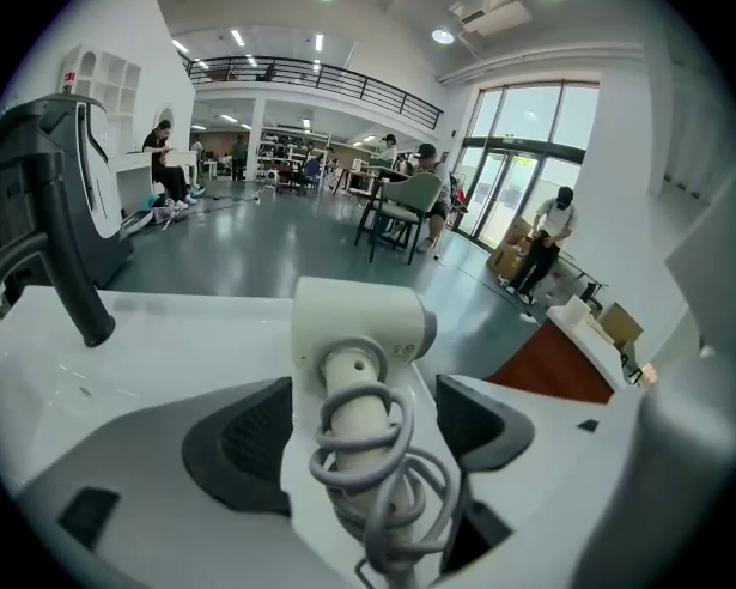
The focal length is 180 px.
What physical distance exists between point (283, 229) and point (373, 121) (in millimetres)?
4905

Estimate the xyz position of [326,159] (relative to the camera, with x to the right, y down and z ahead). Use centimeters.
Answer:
(-120.7, -386.9, 439.1)

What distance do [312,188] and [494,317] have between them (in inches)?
202.59

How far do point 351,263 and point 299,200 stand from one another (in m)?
2.307

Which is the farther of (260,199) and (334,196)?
(334,196)

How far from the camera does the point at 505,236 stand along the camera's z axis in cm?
257.5

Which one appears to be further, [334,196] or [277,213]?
[334,196]

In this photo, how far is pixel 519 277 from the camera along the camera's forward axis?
1945mm

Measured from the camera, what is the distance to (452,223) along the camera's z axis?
181.21 inches

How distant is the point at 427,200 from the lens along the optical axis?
1252 mm

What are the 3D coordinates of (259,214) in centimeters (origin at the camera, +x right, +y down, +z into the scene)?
(-129.7, -94.4, 185.4)

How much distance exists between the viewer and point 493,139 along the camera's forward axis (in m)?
3.004

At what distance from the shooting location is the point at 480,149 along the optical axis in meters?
3.447

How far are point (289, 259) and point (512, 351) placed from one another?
1723mm

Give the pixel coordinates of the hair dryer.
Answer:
(358, 334)

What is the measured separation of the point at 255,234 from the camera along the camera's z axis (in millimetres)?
1434

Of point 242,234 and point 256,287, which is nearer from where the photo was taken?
point 256,287

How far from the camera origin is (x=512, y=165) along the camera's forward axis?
2848 millimetres

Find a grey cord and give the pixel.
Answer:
[381, 465]
